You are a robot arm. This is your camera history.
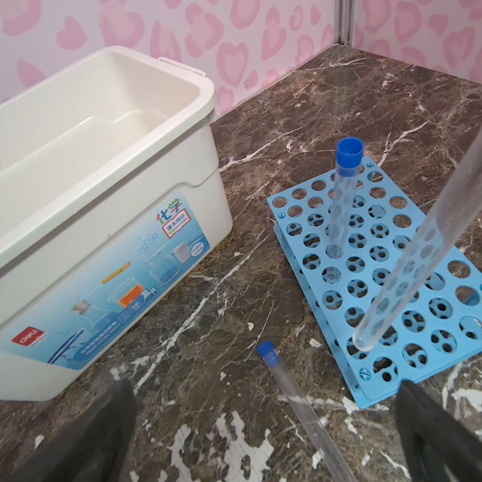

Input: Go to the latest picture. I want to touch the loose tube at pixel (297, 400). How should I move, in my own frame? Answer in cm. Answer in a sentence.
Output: Move 3.3 centimeters right, 14.0 centimeters down and 9.4 centimeters forward.
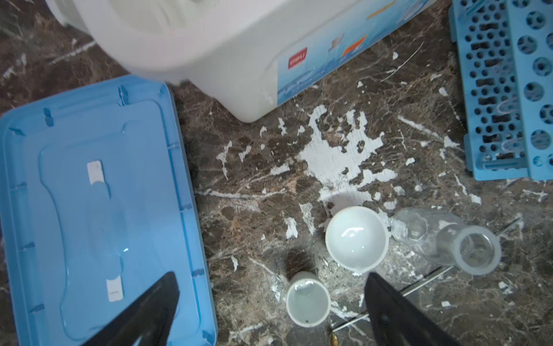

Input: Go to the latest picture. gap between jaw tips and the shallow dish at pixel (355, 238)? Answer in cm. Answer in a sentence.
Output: The fingertips are 15.3 centimeters from the shallow dish at pixel (355, 238).
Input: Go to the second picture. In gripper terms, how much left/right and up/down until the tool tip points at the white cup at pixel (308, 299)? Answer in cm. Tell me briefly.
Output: Approximately 4.3 centimeters right and 11.9 centimeters down.
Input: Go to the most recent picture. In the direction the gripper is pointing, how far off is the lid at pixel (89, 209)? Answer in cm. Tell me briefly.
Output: About 14.4 centimeters.
